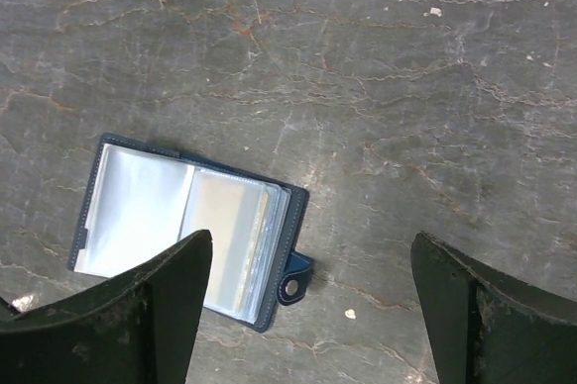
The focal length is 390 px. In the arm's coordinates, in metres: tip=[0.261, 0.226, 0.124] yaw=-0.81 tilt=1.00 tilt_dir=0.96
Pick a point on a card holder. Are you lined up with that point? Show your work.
Card holder: at (151, 193)
Going straight down, the gripper lands at: (360, 234)
Error right in the image ~ -0.144 m
Error up in the image ~ 0.029 m
Image right, in the arm's axes = (cos(yaw), sin(yaw)) = (cos(-0.81), sin(-0.81)) = (0.689, -0.724)
Image up, in the arm's axes = (-sin(yaw), cos(yaw)) = (0.724, 0.689)
Move = error right * image right + error up * image up = -0.144 * (0.689, -0.724) + 0.029 * (0.724, 0.689) = (-0.078, 0.124) m
Goal = tip + move = (0.261, 0.226) + (-0.078, 0.124) = (0.183, 0.350) m
Length of the move = sqrt((-0.078)**2 + 0.124**2) = 0.146 m
Lined up (within 0.02 m)? 0.146 >= 0.02, so no
